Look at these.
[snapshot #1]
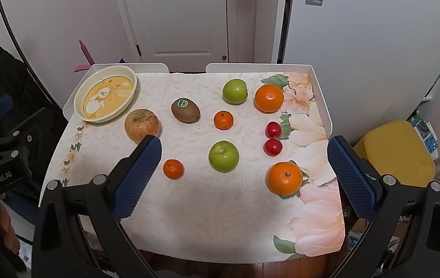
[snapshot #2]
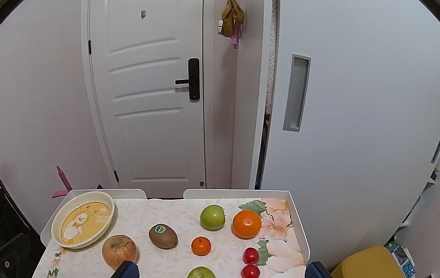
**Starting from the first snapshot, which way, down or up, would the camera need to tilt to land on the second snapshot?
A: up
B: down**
A

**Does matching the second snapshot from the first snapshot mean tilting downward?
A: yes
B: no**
B

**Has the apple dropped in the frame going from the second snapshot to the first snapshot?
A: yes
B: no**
B

